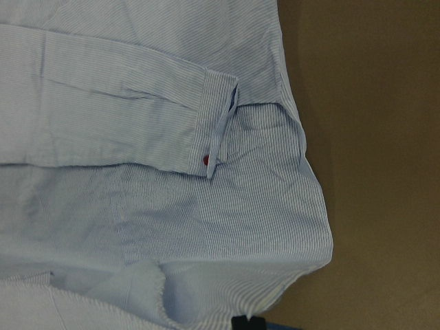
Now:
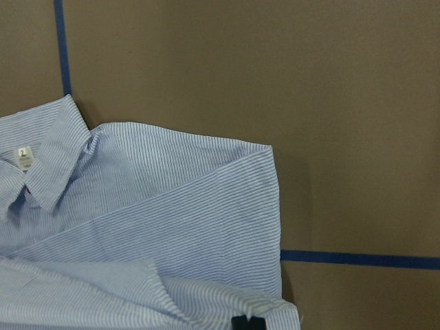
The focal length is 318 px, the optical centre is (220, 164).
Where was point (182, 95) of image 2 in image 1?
out of view
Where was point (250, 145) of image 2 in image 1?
out of view
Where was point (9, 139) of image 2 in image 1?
out of view
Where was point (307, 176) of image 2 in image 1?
out of view
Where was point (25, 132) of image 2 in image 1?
out of view
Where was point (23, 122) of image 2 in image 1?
out of view
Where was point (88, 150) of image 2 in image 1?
out of view
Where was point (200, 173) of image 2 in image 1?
out of view
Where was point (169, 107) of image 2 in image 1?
out of view
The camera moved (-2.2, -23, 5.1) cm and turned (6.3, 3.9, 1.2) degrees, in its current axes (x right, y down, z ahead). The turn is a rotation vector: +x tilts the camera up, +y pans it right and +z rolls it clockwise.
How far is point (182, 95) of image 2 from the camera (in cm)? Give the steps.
Match in image 1: out of view, so can't triangulate
Estimated depth ≈ 28.0 cm
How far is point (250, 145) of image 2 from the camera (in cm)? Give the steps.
Match in image 1: out of view, so can't triangulate
Estimated depth ≈ 26.3 cm
